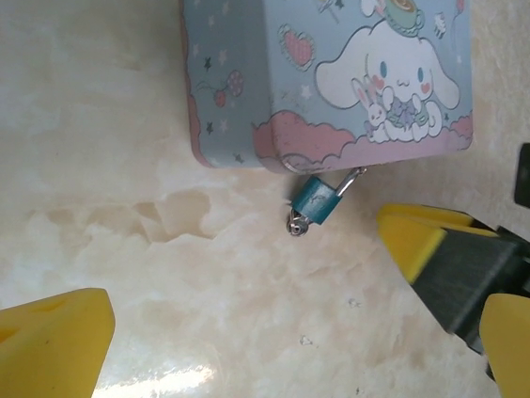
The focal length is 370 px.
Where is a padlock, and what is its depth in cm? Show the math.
Location: (316, 200)
Opposite edges: (306, 183), (335, 207)
Size in the image = √((335 − 306)² + (207 − 183)²) = 38 px
True size ≈ 2.4 cm
Depth = focal length × true size / size in the image = 370 × 2.4 / 38 = 23.4 cm
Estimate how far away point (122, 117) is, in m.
0.173
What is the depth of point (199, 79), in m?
0.180
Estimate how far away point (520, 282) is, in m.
0.192
